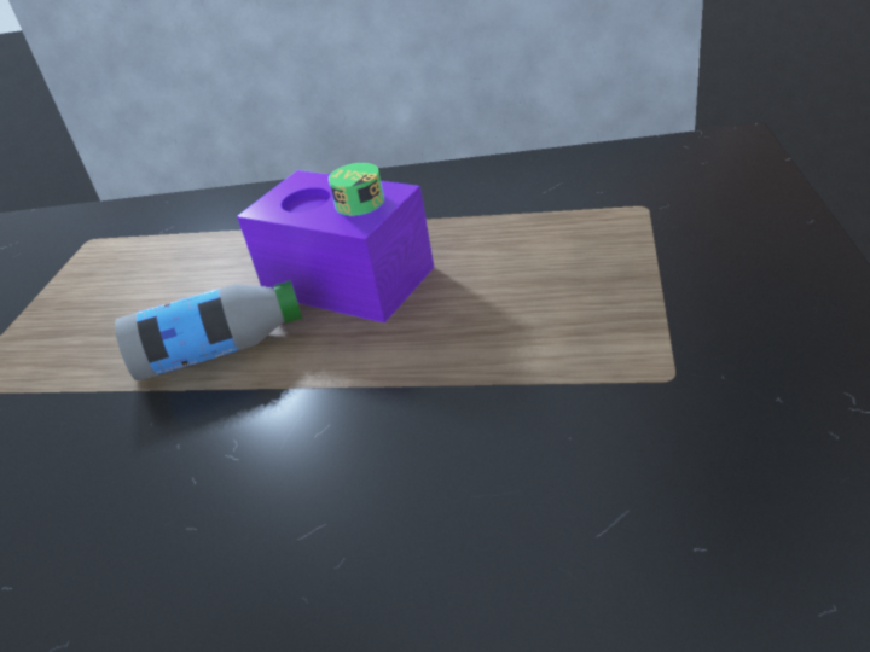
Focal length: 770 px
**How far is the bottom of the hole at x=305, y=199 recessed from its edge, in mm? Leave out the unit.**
7

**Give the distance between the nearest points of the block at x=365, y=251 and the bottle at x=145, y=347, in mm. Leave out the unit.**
11

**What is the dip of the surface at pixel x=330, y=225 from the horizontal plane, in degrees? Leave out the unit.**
1

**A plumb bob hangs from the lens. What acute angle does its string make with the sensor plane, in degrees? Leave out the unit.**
37

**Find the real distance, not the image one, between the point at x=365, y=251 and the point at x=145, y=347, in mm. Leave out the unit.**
166

